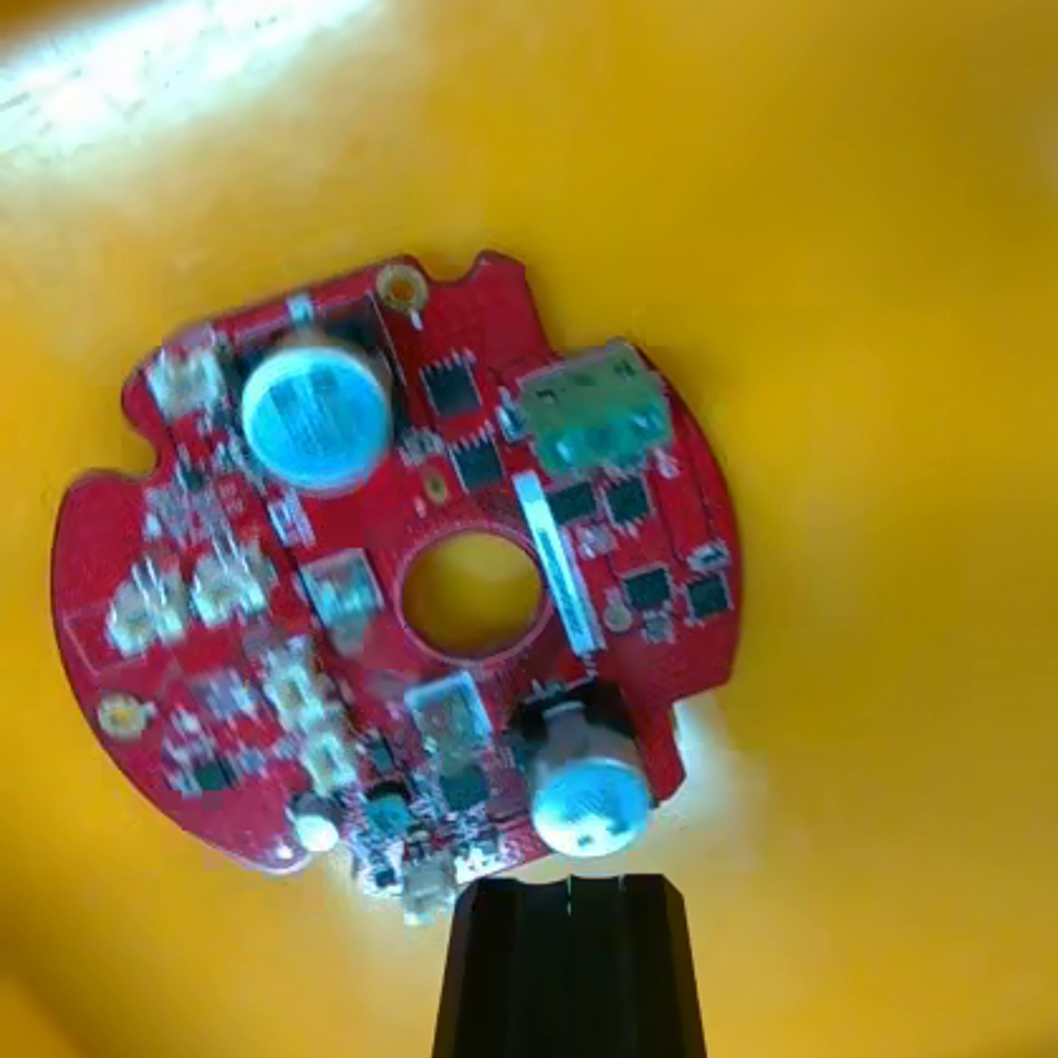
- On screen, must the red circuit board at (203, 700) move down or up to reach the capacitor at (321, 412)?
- up
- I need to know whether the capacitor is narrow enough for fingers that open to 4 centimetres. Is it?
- yes
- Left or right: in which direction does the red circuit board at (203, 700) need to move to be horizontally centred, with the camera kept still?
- right
